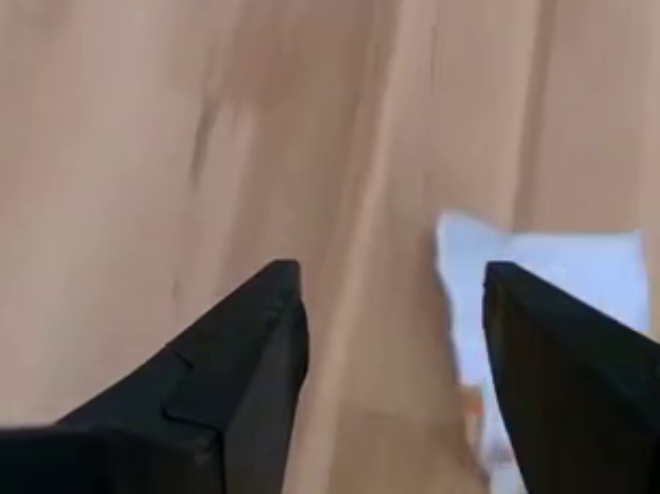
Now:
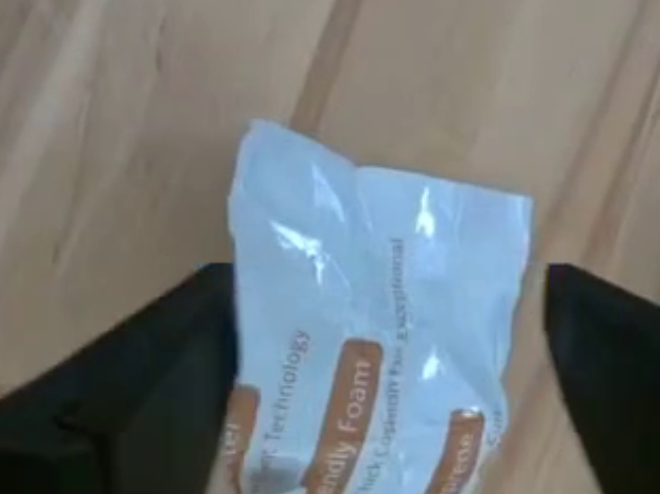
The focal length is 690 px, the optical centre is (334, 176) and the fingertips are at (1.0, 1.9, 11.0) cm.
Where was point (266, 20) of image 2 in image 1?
[481, 142]
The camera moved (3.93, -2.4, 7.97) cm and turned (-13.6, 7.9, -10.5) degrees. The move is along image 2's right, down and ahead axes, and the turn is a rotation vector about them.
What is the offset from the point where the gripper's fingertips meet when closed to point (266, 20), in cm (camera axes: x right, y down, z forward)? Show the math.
In image 1: (481, 142)
Lens distortion: small
With the camera's turn undone = (481, 142) rotated by (13.6, -7.9, 10.5) degrees = (406, -5)
Parallax in x = 406 - 266 = 140 px
Pixels from centre = 406 - 334 = 72 px
Depth = (focal length * move right - pixels from centre * move ahead) / parallax = (690 * 3.93 - 72 * 7.97) / 140 = (2711.7 - 573.84) / 140 = 2137.86 / 140 = 15.3 cm
Right of the camera = (x - centre x) * depth / focal length = (266 - 334) * 15.3 / 690 = -1.5 cm
Down from the camera = (y - centre y) * depth / focal length = (20 - 176) * 15.3 / 690 = -3.5 cm
From the fingertips = (right, down, depth) - fingertips = (-1.5, -3.5, 15.3) - (1.0, 1.9, 11.0) = (-2.5, -5.4, 4.3) cm
Is that point where the fingertips would close? no
